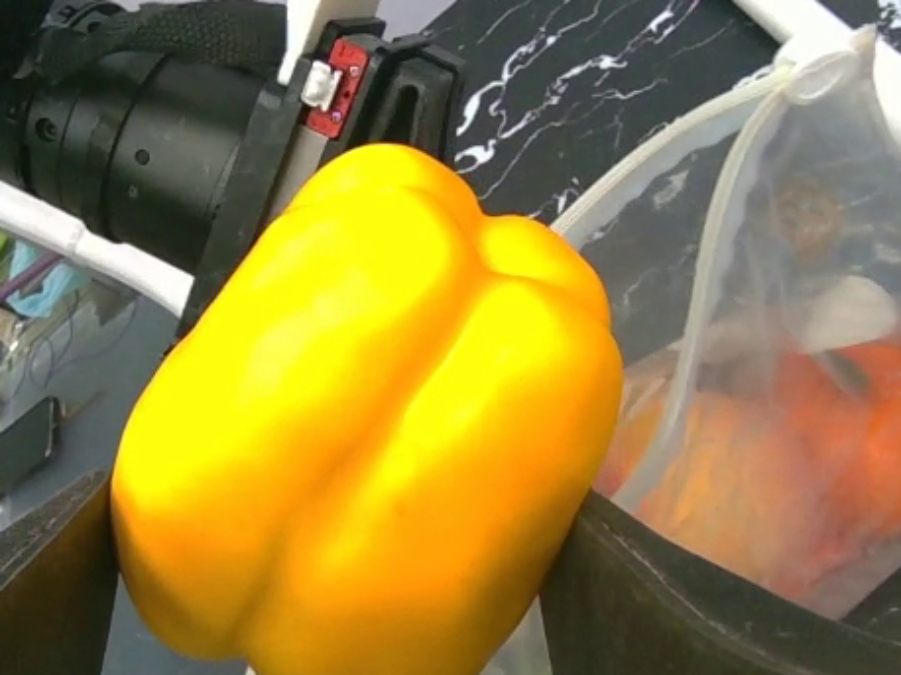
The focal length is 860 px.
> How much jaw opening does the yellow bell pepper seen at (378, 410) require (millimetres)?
62 mm.
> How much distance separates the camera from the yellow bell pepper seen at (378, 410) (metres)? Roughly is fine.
0.12 m.
